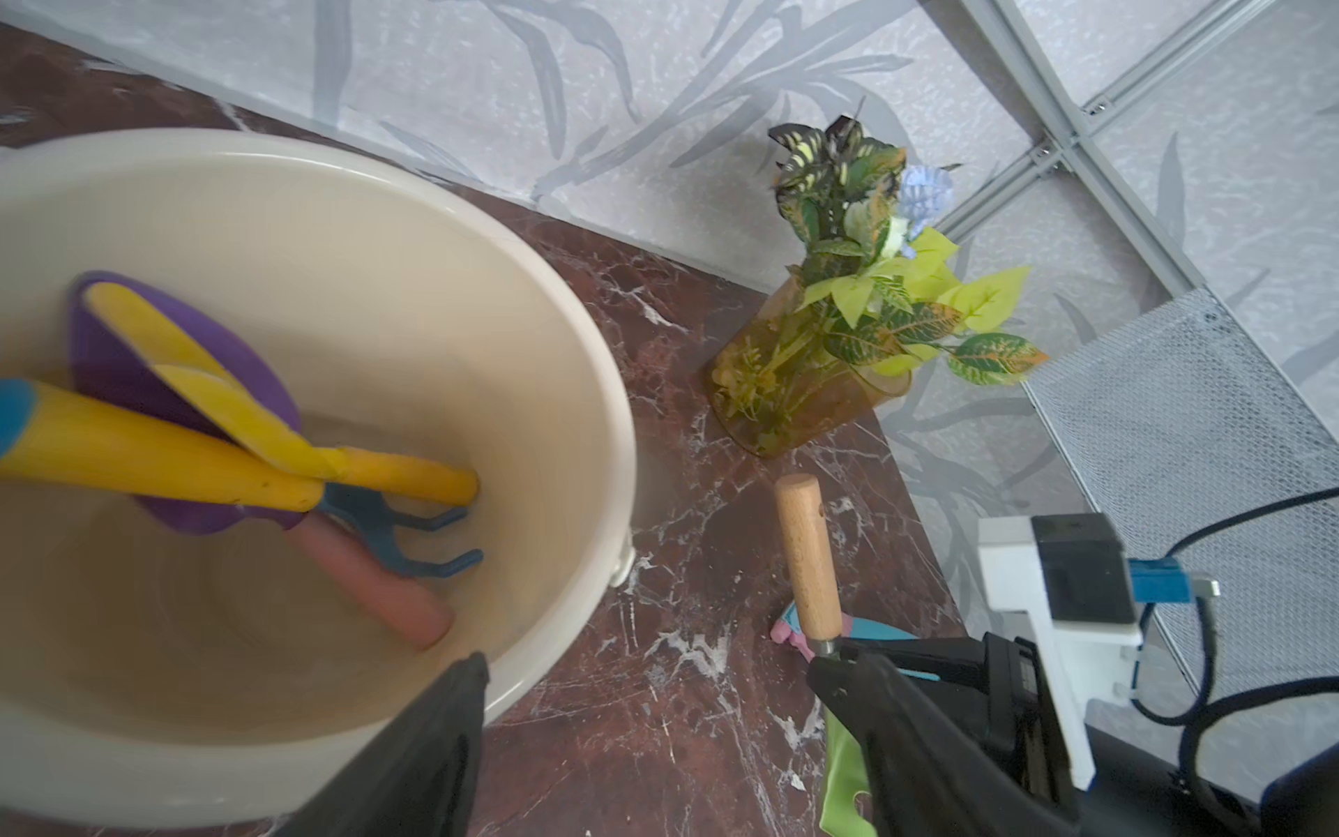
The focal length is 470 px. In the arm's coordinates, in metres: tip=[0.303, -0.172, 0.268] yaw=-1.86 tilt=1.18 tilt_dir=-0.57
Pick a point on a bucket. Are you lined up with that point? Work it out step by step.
Bucket: pixel (471, 341)
Going straight down, the gripper lands at: (413, 744)
Offset right in the image: about -0.043 m (measured parallel to the ground, though from here the point appears right of the landing spot)
Offset up in the image: about 0.174 m
Image right, in the arm's axes = (cos(yaw), sin(yaw)) = (cos(-1.86), sin(-1.86)) = (-0.285, -0.958)
Image up, in the arm's axes = (-sin(yaw), cos(yaw)) = (0.958, -0.285)
Move = offset right * image right + offset up * image up = -0.043 * (-0.285, -0.958) + 0.174 * (0.958, -0.285) = (0.179, -0.008) m
Goal = tip + move = (0.303, -0.172) + (0.179, -0.008) = (0.482, -0.180) m
Length of the move = sqrt(0.179^2 + (-0.008)^2) = 0.179 m
Lined up (within 0.02 m)? 0.179 >= 0.02, so no
